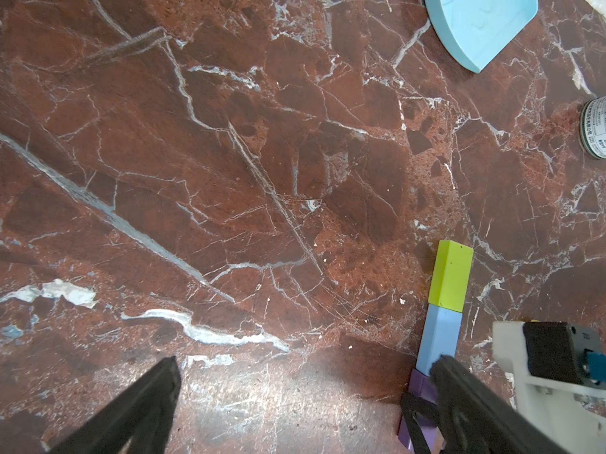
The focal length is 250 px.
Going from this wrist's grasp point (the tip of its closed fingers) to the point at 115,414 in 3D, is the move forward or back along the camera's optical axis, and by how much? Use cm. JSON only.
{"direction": "back", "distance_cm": 2.7}

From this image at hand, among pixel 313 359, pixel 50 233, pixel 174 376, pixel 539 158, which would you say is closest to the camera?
pixel 174 376

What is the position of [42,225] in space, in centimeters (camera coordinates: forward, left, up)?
(17.2, 17.3, 0.1)

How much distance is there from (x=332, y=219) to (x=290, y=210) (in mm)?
38

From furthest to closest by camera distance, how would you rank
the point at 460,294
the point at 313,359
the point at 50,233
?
1. the point at 460,294
2. the point at 313,359
3. the point at 50,233

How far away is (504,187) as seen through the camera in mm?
283

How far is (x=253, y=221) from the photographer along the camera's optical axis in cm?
20.8

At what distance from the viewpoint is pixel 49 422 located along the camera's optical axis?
17.0 centimetres

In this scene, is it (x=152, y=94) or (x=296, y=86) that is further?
(x=296, y=86)

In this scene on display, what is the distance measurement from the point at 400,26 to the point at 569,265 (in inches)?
13.02

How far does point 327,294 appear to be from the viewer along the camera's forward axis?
0.732 feet

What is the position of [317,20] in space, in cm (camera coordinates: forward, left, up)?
(22.8, -1.3, 17.3)

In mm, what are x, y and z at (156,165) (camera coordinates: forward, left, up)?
(191, 109, 43)

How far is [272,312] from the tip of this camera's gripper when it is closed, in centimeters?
11.9

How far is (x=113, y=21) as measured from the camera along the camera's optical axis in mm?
186

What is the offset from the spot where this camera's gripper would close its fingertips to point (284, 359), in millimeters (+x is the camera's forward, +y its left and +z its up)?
(116, 17, -53)

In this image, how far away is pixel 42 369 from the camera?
6.69 inches

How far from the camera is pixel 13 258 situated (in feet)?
0.550

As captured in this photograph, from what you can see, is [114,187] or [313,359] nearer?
[114,187]

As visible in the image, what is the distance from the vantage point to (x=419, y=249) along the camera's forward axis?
0.820ft

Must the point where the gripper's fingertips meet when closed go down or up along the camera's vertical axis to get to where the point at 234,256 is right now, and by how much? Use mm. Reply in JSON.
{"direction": "up", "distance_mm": 28}

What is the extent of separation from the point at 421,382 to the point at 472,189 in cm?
19.0

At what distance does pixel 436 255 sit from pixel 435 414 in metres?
0.128

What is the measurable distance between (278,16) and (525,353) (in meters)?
0.299

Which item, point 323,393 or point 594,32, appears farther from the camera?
point 594,32

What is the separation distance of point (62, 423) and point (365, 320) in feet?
0.753

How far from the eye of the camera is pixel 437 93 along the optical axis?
261 millimetres
